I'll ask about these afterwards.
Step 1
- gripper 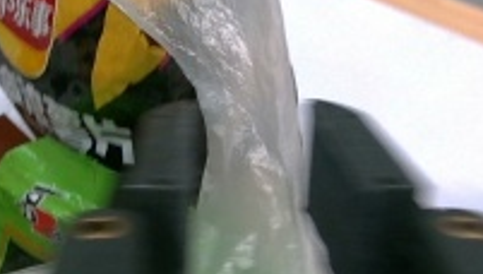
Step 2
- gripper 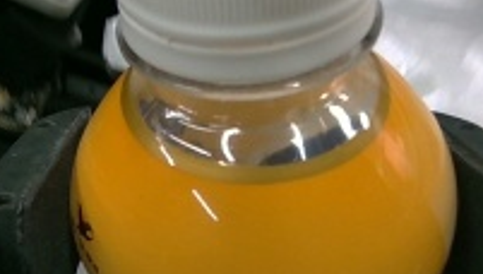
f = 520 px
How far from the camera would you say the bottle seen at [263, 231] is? around 0.066 meters
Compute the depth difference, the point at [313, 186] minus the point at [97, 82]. around -0.149 meters
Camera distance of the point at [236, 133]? around 0.067 meters
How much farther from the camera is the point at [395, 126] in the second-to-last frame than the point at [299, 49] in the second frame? 0.309 meters
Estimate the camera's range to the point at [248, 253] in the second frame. around 0.066 meters
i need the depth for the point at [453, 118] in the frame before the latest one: around 0.374 meters
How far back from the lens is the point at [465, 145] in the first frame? around 0.353 meters
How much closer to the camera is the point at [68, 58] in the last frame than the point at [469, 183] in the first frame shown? 0.117 meters
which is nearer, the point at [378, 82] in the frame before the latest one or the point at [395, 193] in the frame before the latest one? the point at [395, 193] in the frame before the latest one
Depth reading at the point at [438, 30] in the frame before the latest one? around 0.459 meters
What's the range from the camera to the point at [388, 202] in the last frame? around 0.070 meters
